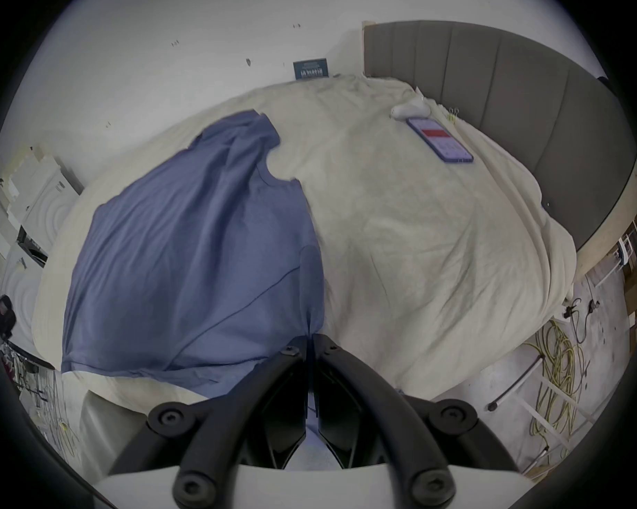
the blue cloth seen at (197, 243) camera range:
22.5 cm.
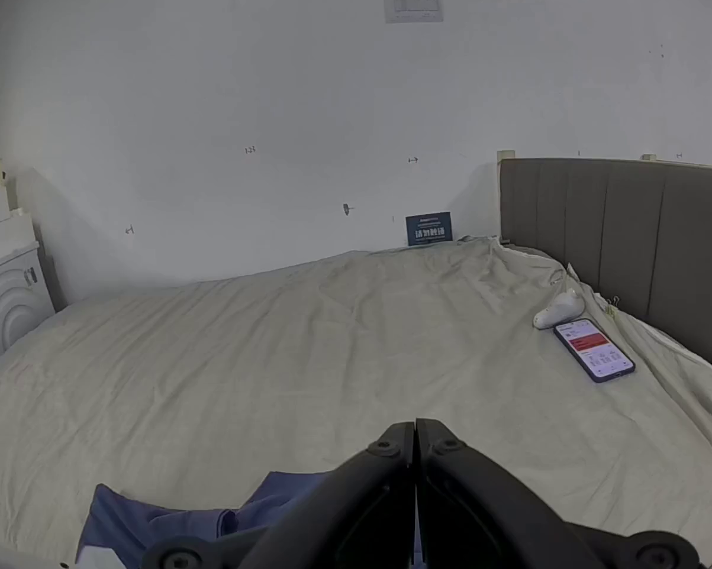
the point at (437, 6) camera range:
97.9 cm.
